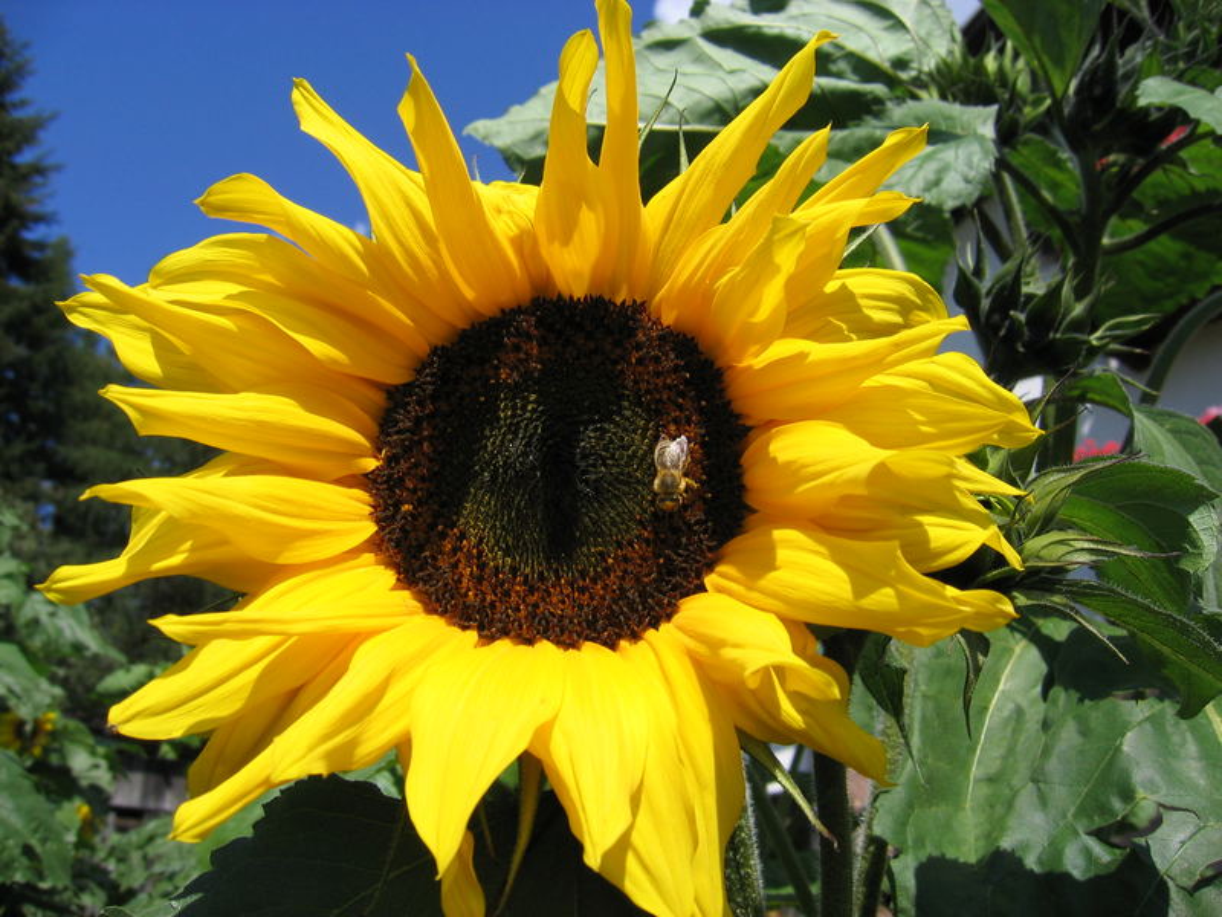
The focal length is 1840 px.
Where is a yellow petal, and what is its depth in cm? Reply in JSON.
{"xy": [848, 584], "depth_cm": 29.6}
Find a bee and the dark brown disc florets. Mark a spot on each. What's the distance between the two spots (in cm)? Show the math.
Bee: at (671, 471), depth ≈ 33.2 cm
Dark brown disc florets: at (558, 473), depth ≈ 35.8 cm
Difference in the image plane ≈ 2.1 cm
Depth difference = 35.8 - 33.2 = 2.6 cm
Distance = √(difference in the image plane² + depth difference²) = √(2.1² + 2.6²) = 3.3 cm
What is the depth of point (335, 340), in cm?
34.4
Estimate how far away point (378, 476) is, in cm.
35.6
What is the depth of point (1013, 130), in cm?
47.7
